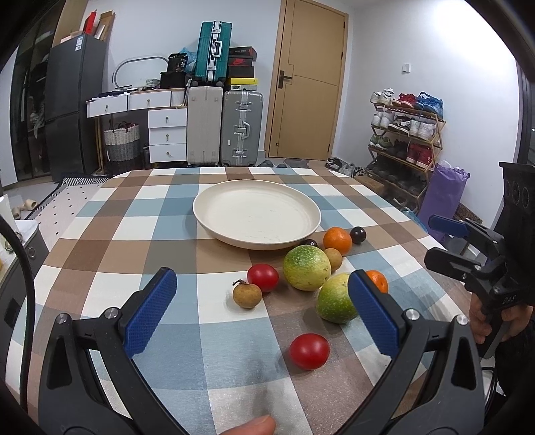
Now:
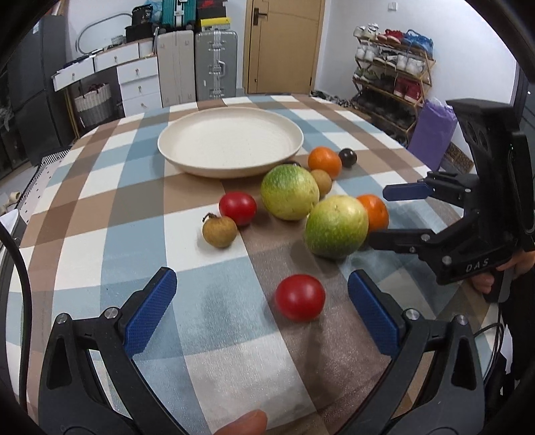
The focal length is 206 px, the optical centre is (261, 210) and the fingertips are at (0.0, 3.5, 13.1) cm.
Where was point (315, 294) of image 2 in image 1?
[322, 349]
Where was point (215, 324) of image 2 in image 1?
[238, 367]
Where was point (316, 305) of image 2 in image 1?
[322, 357]
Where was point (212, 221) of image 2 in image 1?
[242, 286]
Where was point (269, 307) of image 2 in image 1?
[283, 357]
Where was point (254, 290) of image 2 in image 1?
[272, 344]
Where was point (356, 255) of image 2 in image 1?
[357, 320]
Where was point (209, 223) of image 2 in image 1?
[239, 288]
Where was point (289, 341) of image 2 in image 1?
[297, 385]
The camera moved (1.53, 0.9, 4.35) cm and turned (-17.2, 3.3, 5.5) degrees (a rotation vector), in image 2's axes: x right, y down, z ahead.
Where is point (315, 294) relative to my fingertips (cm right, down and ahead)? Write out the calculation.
In image 1: (322, 349)
Lens distortion: too large to triangulate
Depth ≈ 12.6 cm
Right of the camera ≈ 3.6 cm
Down from the camera ≈ 5.6 cm
Offset = (right, down, depth) − fingertips = (3.6, 5.6, 12.6) − (0.0, 3.5, 13.1) = (3.6, 2.1, -0.5) cm
Would closing now pinch that exact spot? no
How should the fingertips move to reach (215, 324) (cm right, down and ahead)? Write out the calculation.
In image 1: (238, 367)
Lens distortion: too large to triangulate
Depth ≈ 13.3 cm
Right of the camera ≈ -3.4 cm
Down from the camera ≈ 8.5 cm
Offset = (right, down, depth) − fingertips = (-3.4, 8.5, 13.3) − (0.0, 3.5, 13.1) = (-3.4, 5.0, 0.2) cm
Would closing now pinch that exact spot? no
